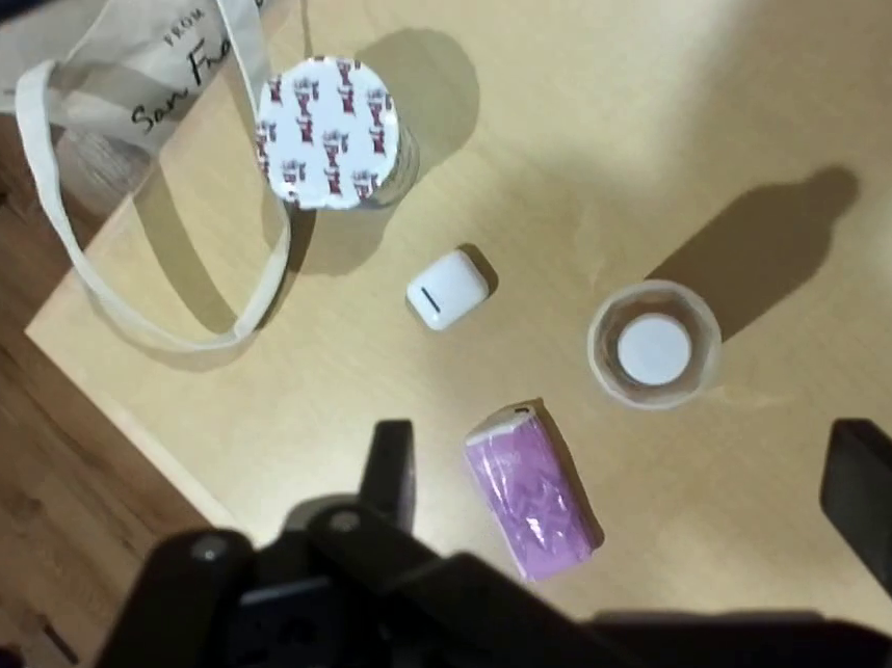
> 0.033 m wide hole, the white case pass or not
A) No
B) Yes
A
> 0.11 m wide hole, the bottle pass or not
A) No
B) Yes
B
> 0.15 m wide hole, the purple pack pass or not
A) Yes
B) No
A
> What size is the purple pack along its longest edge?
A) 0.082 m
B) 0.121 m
B
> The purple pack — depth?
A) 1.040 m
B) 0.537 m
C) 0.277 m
B
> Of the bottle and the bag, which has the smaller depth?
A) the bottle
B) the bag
A
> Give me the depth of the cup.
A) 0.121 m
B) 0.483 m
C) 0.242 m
B
